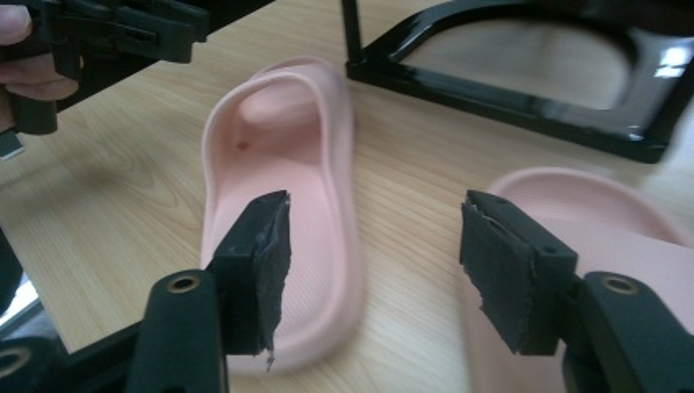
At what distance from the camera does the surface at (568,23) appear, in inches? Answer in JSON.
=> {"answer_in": 14.4}
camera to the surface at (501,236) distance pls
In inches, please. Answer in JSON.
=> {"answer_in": 3.1}
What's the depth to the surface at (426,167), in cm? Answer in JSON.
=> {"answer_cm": 25.8}
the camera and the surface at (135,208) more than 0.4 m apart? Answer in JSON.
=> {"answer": false}
